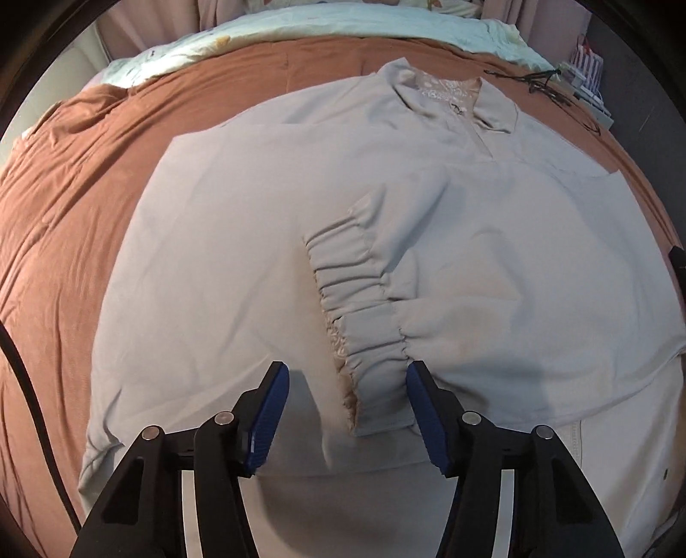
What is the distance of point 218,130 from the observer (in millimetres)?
202

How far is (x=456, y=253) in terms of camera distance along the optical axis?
0.474 feet

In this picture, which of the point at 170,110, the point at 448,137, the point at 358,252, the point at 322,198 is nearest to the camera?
the point at 358,252

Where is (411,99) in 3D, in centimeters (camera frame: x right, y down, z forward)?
(7.1, -20.9, 21.7)

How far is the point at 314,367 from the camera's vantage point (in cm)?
12.2

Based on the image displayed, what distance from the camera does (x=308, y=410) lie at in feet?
0.38

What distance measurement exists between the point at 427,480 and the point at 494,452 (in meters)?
0.06

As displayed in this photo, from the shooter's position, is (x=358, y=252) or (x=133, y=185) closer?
(x=358, y=252)

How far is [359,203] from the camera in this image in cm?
14.3

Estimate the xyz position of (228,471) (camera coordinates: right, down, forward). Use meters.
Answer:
(-0.030, 0.046, 0.052)

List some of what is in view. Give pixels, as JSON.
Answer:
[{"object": "rust-brown bedspread", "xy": [77, 206]}, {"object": "pale mint quilt", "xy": [299, 30]}]

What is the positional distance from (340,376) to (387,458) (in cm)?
4.6

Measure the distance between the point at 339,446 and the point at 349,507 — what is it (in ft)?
0.11

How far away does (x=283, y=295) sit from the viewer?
0.14 metres

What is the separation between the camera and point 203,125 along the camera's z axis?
0.22 m

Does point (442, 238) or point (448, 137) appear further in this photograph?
point (448, 137)

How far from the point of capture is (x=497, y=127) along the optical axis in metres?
0.22
